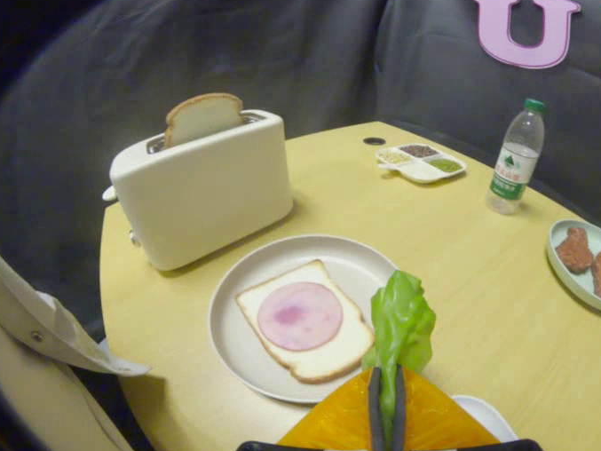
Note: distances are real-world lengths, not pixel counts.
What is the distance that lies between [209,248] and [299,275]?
140 millimetres

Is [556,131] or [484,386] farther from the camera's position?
[556,131]

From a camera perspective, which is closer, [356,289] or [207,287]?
[356,289]

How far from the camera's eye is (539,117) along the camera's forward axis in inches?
11.24

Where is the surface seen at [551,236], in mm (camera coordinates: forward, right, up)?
(314, 366, -7)

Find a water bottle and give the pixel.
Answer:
(516, 158)

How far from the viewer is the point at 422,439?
62 mm

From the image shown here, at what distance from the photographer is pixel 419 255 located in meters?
0.346

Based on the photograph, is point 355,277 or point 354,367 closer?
point 354,367

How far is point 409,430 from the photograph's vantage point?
0.224 ft

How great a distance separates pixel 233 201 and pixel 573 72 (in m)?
0.699

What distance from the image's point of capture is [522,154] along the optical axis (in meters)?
0.325

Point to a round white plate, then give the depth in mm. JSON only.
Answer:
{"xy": [254, 366], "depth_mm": 239}

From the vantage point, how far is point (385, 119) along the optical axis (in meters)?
0.870

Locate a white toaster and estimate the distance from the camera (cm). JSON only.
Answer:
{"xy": [202, 187], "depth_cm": 32.0}

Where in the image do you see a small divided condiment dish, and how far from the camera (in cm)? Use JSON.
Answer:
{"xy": [422, 162], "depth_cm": 52.4}

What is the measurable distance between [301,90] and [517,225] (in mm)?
743

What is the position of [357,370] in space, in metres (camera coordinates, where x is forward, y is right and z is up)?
(0.221, 0.042, -0.144)

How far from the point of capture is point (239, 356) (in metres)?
0.248

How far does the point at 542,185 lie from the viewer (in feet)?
1.653

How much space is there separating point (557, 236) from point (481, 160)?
1.345 feet
